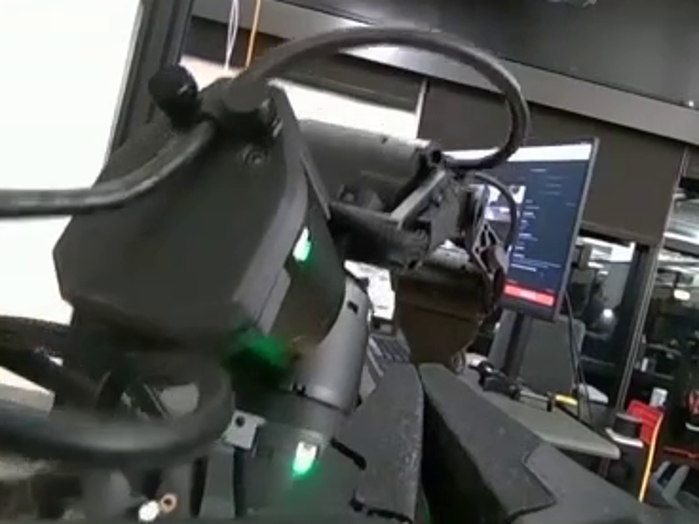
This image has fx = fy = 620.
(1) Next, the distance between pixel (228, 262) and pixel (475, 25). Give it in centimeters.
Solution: 379.2 cm
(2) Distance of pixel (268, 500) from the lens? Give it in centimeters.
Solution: 19.8 cm
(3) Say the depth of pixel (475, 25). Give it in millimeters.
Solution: 3601 mm
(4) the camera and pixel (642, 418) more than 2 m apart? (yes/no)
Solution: yes
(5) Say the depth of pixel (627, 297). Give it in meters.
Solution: 3.851 m
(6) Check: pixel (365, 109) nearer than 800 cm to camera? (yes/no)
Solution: yes
